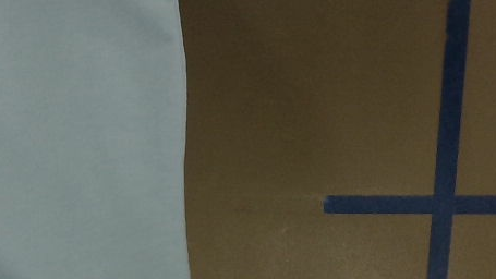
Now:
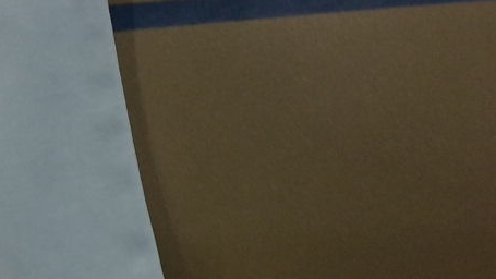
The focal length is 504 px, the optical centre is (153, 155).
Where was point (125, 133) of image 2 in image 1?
out of view
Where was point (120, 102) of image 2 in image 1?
out of view
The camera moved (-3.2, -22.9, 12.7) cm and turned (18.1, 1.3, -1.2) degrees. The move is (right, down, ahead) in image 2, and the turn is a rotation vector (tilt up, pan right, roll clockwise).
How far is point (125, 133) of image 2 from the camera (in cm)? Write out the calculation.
Match in image 1: out of view, so can't triangulate
Estimated depth ≈ 17.3 cm
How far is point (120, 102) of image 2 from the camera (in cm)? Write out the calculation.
Match in image 1: out of view, so can't triangulate
Estimated depth ≈ 17.4 cm
